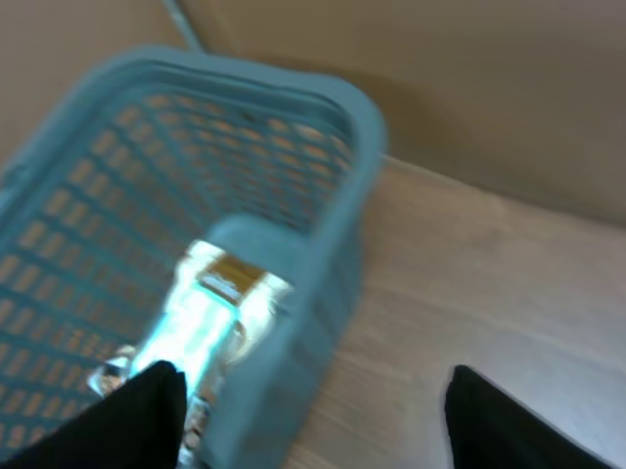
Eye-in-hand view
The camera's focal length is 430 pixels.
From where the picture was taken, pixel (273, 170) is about 441 millimetres away.
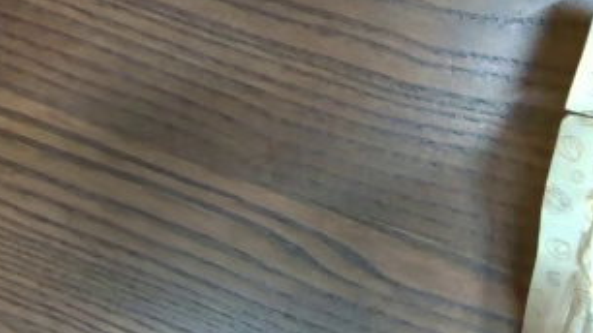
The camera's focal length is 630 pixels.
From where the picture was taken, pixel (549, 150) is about 167 millimetres away.
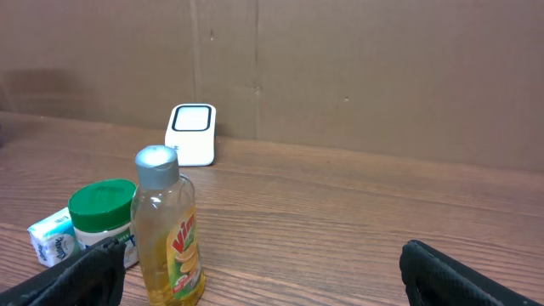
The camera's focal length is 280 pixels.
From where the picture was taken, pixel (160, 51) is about 624 millimetres away.
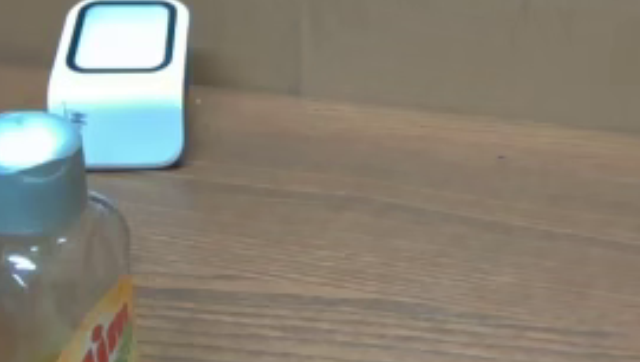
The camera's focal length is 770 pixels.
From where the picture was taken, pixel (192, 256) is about 444 millimetres away.
